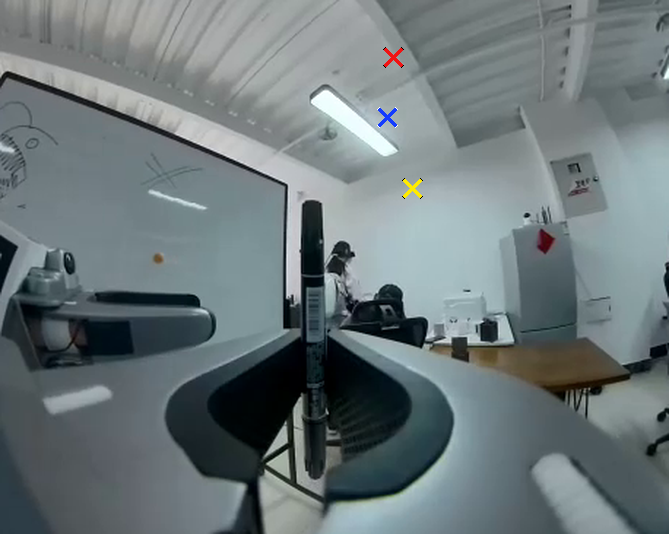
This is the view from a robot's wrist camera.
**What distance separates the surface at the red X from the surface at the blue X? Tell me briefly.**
Estimated: 0.76 meters.

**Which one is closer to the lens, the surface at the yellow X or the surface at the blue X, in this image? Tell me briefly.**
Closer: the surface at the blue X

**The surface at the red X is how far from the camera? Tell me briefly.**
Around 1.22 meters.

